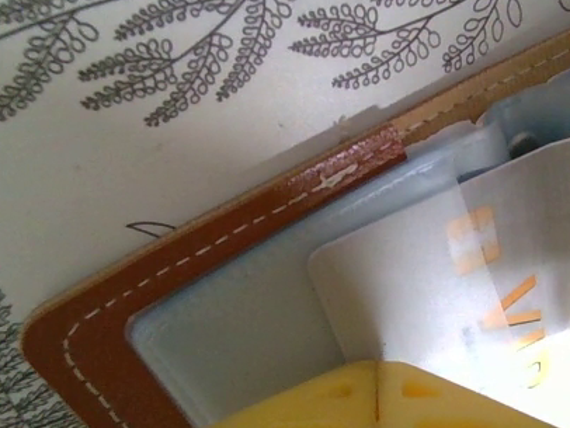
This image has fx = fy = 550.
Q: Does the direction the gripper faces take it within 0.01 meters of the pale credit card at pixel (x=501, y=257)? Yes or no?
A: No
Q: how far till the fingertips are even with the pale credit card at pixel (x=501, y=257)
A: 0.9 centimeters
